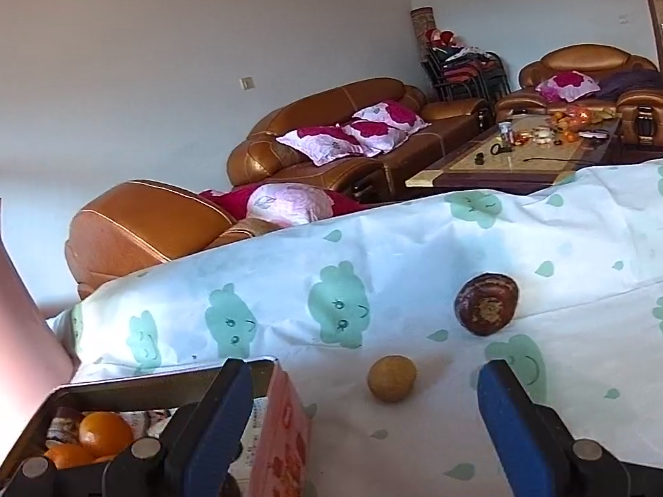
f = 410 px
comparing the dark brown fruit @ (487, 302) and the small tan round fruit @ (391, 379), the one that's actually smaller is the small tan round fruit.
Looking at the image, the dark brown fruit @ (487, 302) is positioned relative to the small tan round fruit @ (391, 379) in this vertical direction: up.
